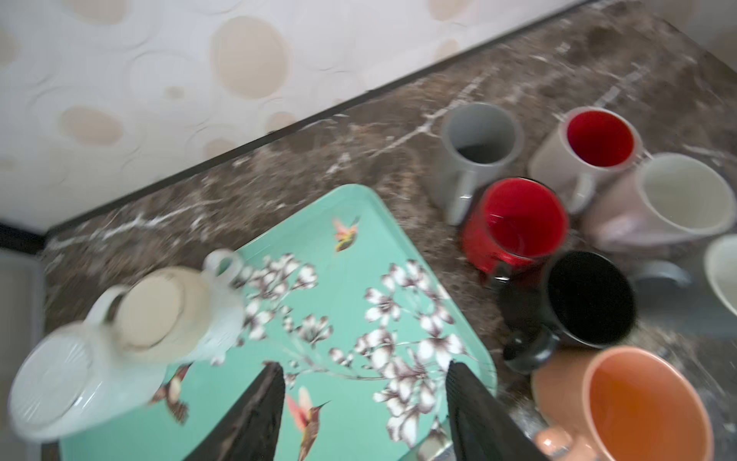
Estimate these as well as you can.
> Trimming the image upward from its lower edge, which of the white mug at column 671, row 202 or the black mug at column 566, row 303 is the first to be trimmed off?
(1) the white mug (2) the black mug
2
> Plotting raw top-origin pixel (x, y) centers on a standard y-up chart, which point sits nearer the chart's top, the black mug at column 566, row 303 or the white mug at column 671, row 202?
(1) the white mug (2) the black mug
2
